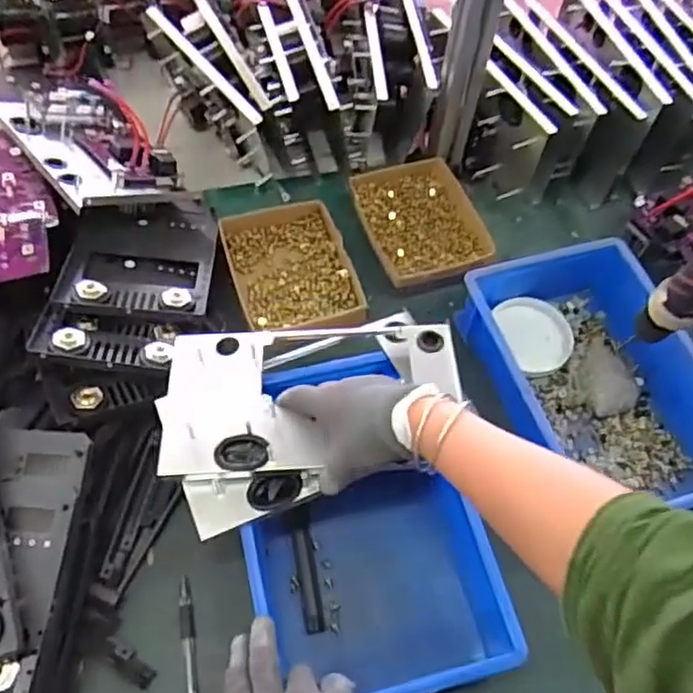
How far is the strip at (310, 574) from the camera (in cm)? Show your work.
Opposite edges: (300, 527), (316, 634)
Actual span: about 10.2 cm
Span in the image = sqrt((316 - 300)^2 + (634 - 527)^2) = 108 px
Focal length: about 650 px
Depth = focal length * actual span / span in the image = 650 * 10.2 / 108 = 61.4 cm
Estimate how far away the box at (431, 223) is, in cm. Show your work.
Opposite edges: (398, 165), (447, 278)
Actual span: about 15.6 cm
Span in the image = sqrt((447 - 398)^2 + (278 - 165)^2) = 123 px
Depth = focal length * actual span / span in the image = 650 * 15.6 / 123 = 82.4 cm
